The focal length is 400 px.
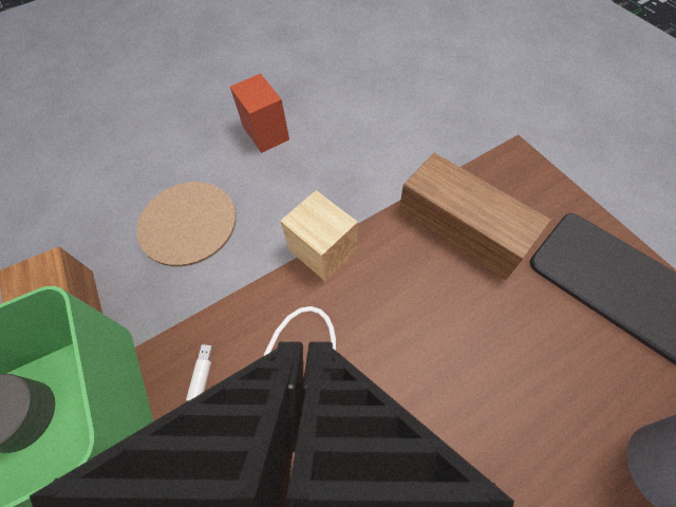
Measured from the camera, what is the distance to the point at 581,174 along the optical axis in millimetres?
402

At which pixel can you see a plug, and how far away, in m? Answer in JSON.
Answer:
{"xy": [200, 372], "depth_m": 0.311}

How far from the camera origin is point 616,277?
0.340 m

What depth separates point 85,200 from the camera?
410 millimetres

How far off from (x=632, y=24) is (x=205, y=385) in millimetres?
650

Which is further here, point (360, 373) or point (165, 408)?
point (165, 408)

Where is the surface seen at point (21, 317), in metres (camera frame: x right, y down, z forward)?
(-0.221, 0.045, 0.280)

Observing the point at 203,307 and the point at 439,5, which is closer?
the point at 203,307

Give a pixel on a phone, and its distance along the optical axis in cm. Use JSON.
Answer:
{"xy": [612, 281], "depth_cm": 33.8}

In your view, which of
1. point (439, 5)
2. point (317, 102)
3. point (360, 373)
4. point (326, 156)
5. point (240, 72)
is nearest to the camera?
point (360, 373)

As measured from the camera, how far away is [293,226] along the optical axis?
32.6 cm

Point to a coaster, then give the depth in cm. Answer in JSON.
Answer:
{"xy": [186, 224], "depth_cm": 38.6}

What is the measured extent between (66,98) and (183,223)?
0.256m

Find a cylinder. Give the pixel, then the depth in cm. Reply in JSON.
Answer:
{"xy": [23, 411], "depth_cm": 28.2}

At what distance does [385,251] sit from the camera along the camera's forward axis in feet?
1.210

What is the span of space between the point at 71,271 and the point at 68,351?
6.6 centimetres

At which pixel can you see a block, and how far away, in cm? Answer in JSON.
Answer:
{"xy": [320, 235], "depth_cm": 32.1}

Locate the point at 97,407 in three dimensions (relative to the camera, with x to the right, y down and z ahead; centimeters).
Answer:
(-14.4, 9.2, 24.0)

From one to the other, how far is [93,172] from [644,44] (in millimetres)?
662

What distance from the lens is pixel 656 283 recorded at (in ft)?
1.103

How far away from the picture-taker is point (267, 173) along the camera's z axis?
1.370 feet

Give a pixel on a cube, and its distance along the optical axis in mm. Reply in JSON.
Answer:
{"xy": [50, 274], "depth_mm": 317}

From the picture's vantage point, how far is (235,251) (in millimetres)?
375
